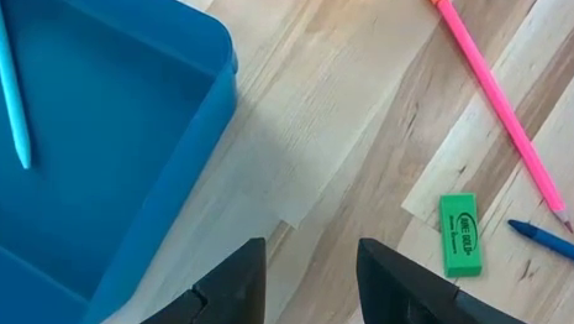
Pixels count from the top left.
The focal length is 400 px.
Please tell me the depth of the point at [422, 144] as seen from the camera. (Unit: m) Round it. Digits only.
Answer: 0.25
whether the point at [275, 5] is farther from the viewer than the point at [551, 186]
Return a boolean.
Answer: True
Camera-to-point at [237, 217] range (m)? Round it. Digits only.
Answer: 0.25
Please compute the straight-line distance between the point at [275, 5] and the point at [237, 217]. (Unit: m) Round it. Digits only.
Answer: 0.14
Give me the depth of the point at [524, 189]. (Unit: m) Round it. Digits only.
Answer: 0.24
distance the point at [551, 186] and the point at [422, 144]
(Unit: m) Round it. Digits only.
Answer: 0.08
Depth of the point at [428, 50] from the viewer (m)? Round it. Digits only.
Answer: 0.26
